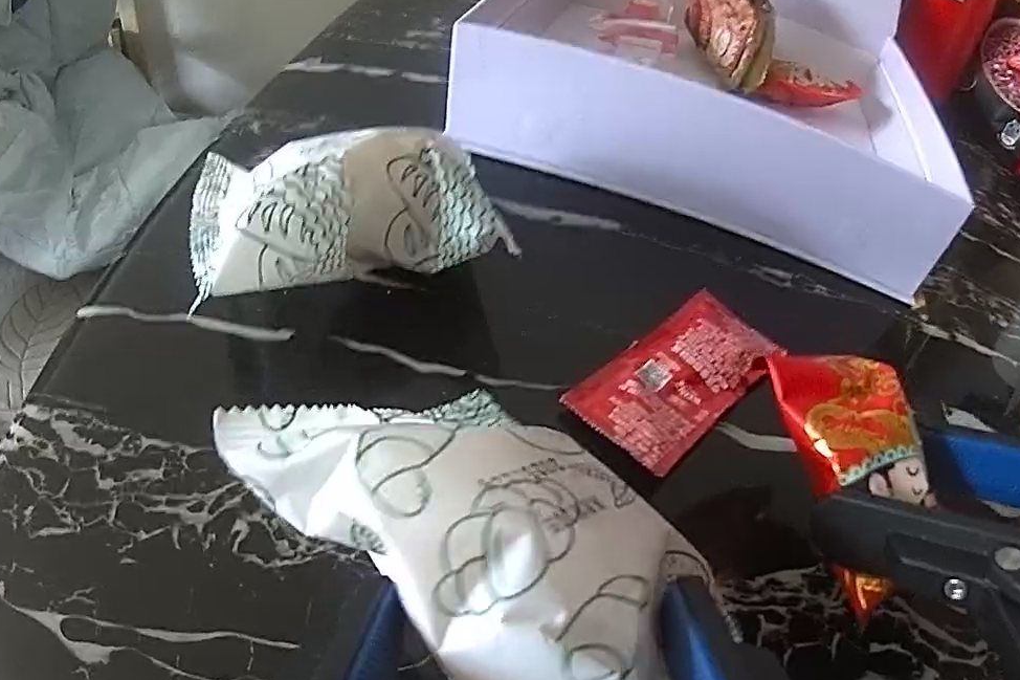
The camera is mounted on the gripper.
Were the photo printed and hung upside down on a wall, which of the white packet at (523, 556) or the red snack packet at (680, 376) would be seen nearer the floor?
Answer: the red snack packet
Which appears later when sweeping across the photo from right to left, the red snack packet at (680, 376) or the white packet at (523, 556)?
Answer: the white packet
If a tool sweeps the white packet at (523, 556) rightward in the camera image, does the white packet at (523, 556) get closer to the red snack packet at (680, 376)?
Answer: yes
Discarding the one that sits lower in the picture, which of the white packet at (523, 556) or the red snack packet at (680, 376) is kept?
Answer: the red snack packet
